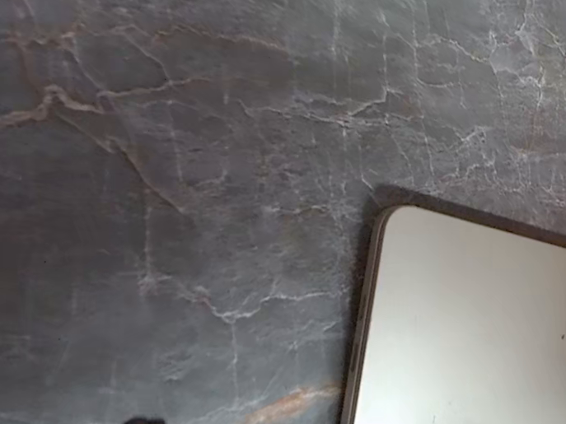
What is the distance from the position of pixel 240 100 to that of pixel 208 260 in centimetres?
4.8

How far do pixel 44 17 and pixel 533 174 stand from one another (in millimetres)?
191

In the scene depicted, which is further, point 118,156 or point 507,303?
point 507,303

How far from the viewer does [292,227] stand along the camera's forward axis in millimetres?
194

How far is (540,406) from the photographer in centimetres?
21.6

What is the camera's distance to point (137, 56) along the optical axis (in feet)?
0.583

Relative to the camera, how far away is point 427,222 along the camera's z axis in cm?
19.8

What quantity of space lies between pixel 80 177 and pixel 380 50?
0.353 feet

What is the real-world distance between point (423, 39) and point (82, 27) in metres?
0.120

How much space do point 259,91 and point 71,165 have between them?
0.057 metres

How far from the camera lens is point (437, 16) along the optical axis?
218 millimetres

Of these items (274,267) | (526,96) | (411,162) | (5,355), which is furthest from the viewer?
(526,96)

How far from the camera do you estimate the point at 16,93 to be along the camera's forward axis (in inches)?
6.61

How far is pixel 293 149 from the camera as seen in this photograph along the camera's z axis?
194 mm

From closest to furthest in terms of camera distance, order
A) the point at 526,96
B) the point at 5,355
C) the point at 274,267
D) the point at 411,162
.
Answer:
the point at 5,355, the point at 274,267, the point at 411,162, the point at 526,96

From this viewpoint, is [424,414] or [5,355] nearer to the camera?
[5,355]

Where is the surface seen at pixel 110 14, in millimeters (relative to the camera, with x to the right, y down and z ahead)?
(-48, -55, 176)

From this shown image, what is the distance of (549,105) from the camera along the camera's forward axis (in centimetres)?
24.0

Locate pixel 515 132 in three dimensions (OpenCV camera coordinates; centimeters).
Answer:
(10.4, -3.3, 23.2)

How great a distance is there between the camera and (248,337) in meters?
0.188

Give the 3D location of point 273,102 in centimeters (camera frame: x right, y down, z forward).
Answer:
(-0.2, -3.5, 19.2)

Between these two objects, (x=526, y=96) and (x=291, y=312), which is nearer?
(x=291, y=312)

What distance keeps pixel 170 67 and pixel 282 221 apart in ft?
0.187
